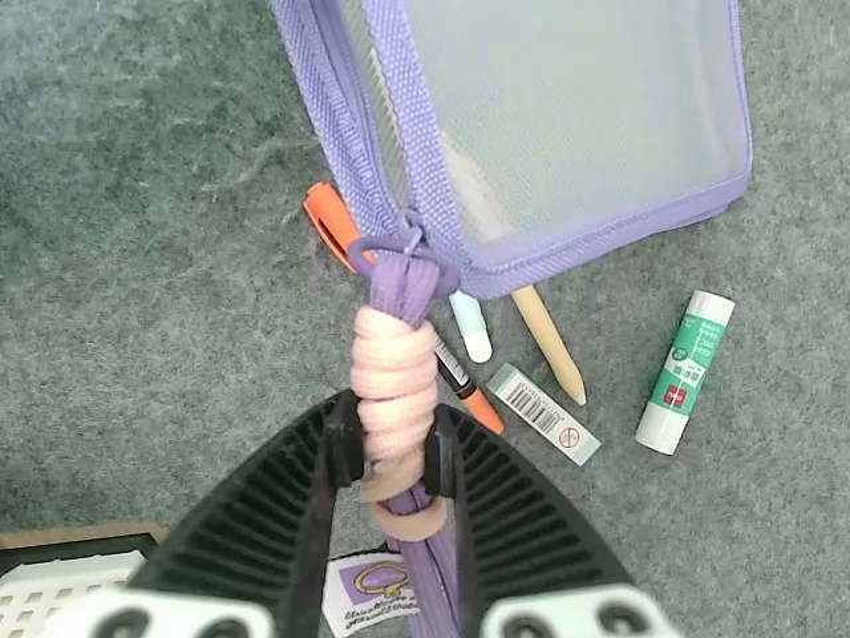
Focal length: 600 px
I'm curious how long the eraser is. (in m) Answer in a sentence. I'd guess 0.061 m.
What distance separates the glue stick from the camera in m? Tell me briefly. Estimated at 0.295 m.
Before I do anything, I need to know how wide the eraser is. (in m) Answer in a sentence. It measures about 0.016 m.
